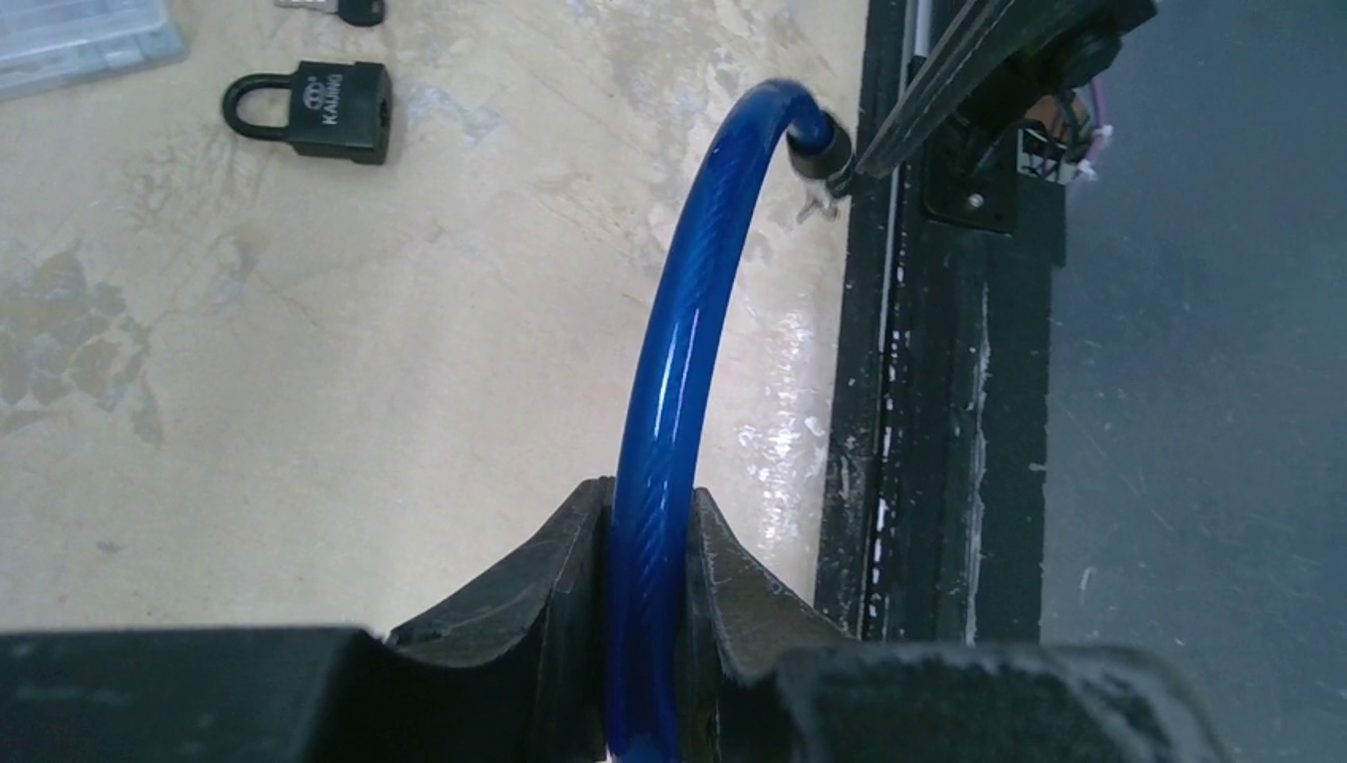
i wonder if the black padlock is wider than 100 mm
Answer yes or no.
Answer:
no
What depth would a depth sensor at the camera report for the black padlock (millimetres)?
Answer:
approximately 381 mm
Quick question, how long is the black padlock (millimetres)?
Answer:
approximately 91 mm
